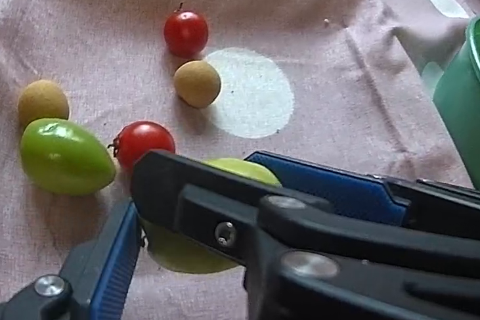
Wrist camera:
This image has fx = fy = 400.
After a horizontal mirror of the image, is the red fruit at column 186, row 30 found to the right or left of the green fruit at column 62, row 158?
left
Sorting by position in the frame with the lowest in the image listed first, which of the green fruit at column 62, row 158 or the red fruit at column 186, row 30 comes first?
the green fruit
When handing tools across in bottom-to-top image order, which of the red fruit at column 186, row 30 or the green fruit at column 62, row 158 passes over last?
the red fruit
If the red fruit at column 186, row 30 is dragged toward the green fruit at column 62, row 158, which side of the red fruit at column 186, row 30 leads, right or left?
left
